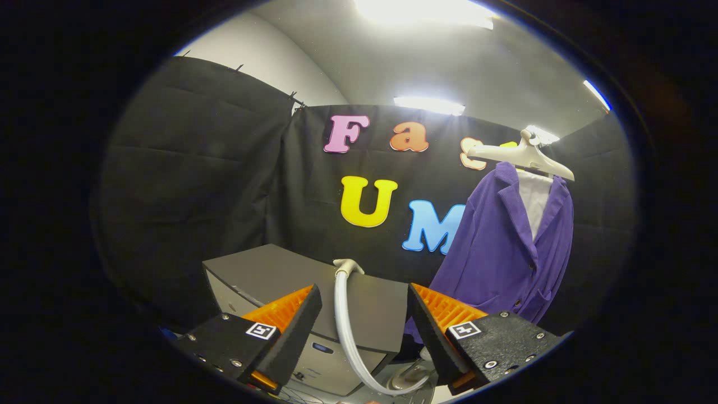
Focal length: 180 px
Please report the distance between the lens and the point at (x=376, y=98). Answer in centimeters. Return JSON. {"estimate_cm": 259.1}
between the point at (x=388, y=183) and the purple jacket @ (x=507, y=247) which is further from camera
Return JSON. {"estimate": "point at (x=388, y=183)"}
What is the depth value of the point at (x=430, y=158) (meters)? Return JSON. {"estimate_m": 0.952}
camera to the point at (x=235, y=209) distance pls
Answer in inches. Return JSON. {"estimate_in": 32.4}
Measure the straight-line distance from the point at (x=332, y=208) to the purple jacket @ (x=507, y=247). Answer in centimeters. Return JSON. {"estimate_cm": 86.1}
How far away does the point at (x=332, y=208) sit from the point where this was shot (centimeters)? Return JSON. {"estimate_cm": 100.6}
